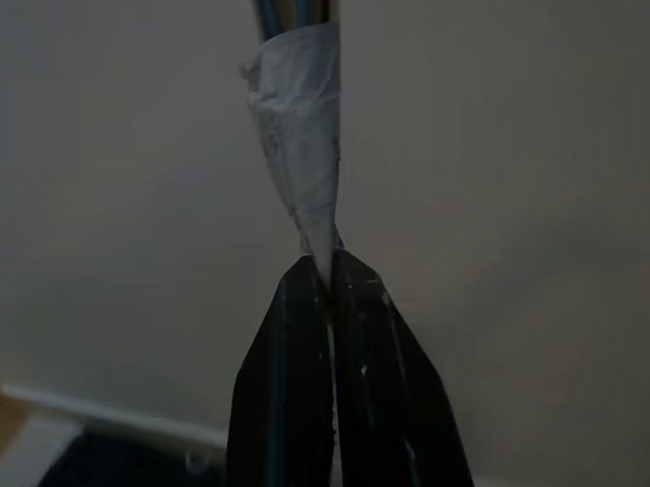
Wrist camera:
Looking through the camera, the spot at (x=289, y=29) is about 0.08 metres away.
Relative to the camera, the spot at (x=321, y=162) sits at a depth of 0.09 metres.
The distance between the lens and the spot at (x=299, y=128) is 0.09 metres.
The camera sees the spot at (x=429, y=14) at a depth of 0.35 metres.
